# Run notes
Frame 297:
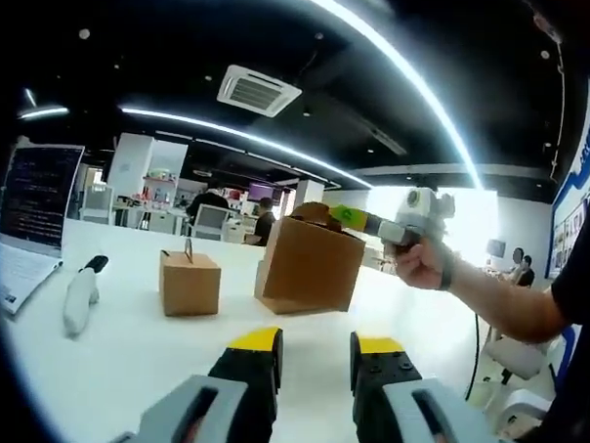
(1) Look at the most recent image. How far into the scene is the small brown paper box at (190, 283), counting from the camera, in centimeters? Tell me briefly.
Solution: Around 27.4 centimeters.
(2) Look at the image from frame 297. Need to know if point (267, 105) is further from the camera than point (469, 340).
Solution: Yes
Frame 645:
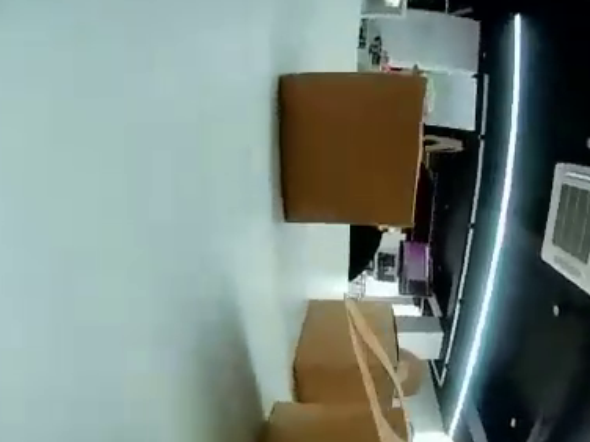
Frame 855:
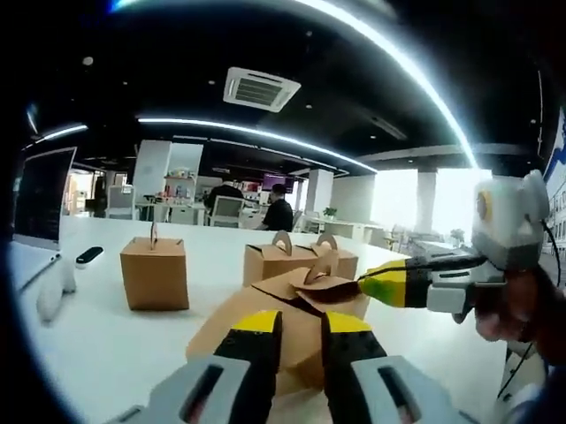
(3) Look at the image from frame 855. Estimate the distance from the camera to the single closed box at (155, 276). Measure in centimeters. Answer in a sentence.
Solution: Its depth is about 18.3 centimeters.
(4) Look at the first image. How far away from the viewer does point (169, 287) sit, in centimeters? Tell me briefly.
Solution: About 25.4 centimeters.
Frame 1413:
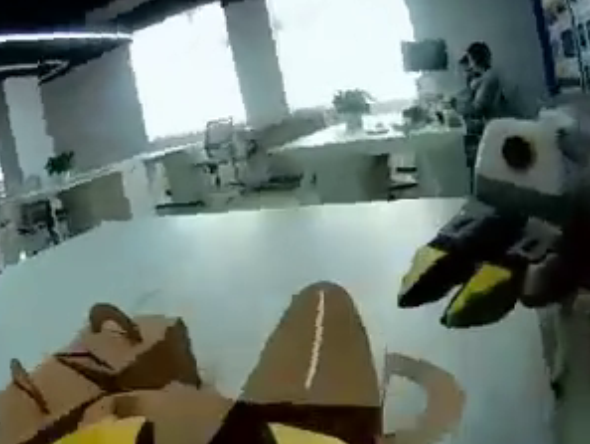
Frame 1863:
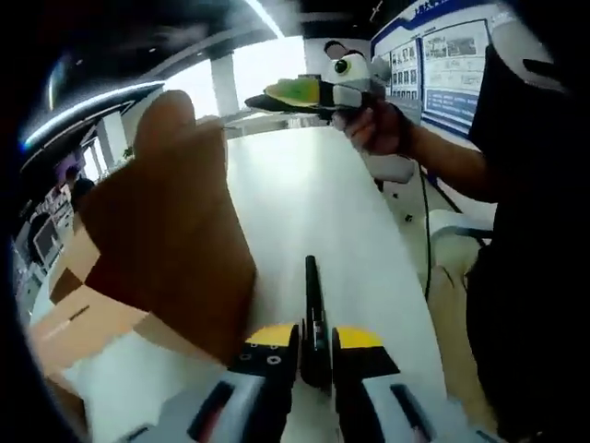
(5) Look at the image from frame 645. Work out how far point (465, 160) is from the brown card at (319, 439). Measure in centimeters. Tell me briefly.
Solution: Roughly 559.7 centimeters in a straight line.
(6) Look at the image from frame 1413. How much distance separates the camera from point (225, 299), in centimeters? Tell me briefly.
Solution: Somewhere near 60.4 centimeters.
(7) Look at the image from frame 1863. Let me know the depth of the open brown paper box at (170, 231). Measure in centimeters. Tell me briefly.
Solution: Estimated at 6.6 centimeters.
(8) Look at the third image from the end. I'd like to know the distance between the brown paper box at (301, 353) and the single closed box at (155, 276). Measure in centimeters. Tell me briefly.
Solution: Roughly 20.5 centimeters in a straight line.
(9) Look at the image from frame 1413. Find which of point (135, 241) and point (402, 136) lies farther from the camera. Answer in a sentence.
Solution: Point (402, 136), it's more distant.
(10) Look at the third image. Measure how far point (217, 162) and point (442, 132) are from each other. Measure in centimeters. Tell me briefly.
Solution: ~591.3 centimeters
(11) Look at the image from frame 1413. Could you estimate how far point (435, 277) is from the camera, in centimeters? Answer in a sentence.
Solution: I'd estimate 23.5 centimeters.
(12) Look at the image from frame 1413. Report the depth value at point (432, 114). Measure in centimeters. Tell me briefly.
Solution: Roughly 252.5 centimeters from the viewpoint.
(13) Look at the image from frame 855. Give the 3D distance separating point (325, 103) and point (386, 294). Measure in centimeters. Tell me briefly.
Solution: Close to 310.4 centimeters.
